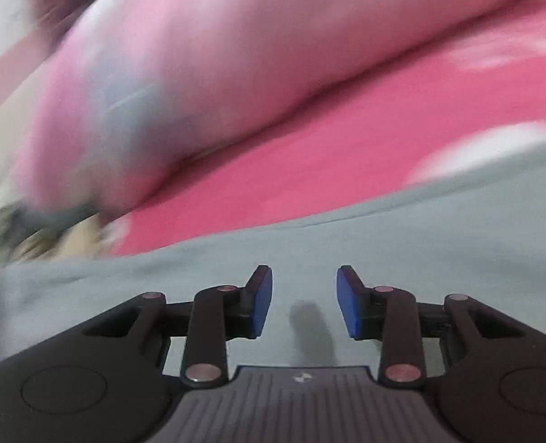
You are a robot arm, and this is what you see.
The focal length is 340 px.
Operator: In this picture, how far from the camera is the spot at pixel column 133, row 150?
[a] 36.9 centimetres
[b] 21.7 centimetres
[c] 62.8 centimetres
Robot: [a]
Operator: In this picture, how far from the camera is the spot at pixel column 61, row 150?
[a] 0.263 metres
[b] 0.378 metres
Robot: [b]
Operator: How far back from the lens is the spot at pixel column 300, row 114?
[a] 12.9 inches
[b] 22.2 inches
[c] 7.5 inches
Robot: [a]
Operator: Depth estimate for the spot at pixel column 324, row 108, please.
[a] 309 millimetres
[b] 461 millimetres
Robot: [a]
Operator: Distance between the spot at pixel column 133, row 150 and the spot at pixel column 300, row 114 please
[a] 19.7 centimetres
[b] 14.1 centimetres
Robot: [a]
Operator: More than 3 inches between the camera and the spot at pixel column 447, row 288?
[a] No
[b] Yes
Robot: [b]
